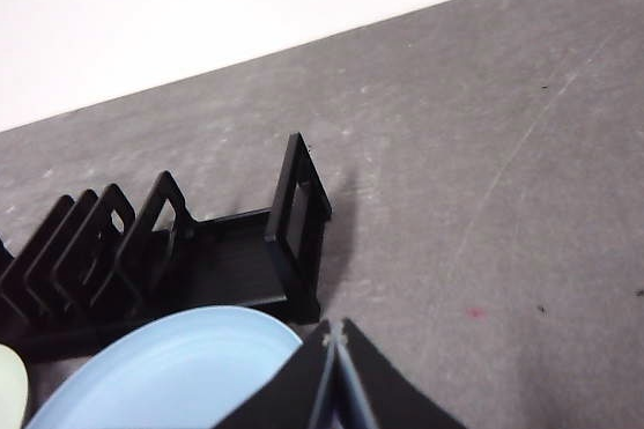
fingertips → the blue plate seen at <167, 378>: 25 centimeters
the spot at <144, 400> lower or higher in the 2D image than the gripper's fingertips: lower
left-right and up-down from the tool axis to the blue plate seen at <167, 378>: left 11 centimeters; down 14 centimeters
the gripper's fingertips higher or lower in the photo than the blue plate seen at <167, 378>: higher
